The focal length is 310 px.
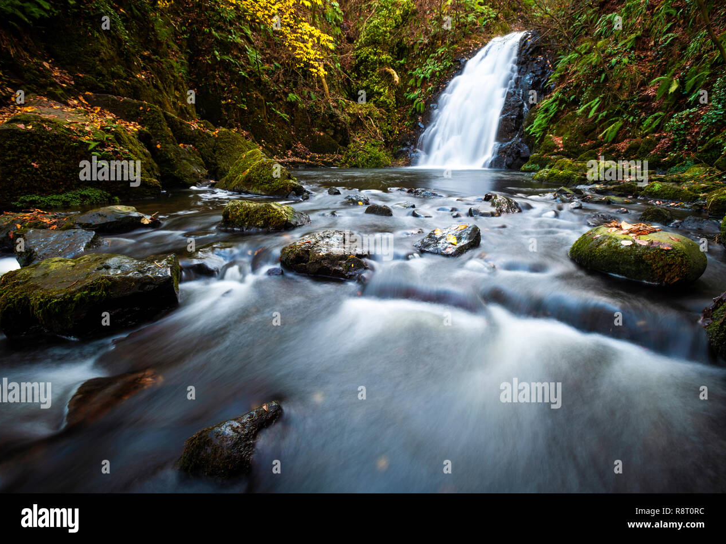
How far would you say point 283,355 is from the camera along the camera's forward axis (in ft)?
8.88

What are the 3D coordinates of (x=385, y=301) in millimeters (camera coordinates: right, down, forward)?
(259, 338, 3547)

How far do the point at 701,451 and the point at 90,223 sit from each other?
6985mm

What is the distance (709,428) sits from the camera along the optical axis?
6.25ft

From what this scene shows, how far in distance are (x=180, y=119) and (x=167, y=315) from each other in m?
8.94

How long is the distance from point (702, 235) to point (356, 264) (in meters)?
5.30

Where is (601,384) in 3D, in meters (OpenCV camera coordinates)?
(1.76, 0.83, 2.31)

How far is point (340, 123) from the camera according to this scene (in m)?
16.9

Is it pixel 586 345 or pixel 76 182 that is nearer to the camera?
pixel 586 345

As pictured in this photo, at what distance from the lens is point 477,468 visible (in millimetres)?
1820

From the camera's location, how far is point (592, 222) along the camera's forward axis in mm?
5609

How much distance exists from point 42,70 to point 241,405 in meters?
9.92

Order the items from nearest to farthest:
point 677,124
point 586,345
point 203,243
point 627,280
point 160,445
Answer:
point 160,445, point 586,345, point 627,280, point 203,243, point 677,124

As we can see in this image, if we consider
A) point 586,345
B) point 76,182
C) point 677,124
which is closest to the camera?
point 586,345

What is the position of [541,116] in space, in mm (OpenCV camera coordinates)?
(7347, -6402, 12879)

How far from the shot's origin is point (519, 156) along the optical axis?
14153mm

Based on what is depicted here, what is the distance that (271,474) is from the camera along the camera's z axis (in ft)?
5.55

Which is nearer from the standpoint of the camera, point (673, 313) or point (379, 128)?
point (673, 313)

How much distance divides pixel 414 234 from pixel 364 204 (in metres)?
2.52

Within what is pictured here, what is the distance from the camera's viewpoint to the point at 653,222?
528 centimetres

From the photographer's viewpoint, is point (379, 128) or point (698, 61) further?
point (379, 128)

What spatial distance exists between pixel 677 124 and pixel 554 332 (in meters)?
9.83

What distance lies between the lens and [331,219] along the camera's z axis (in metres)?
6.05
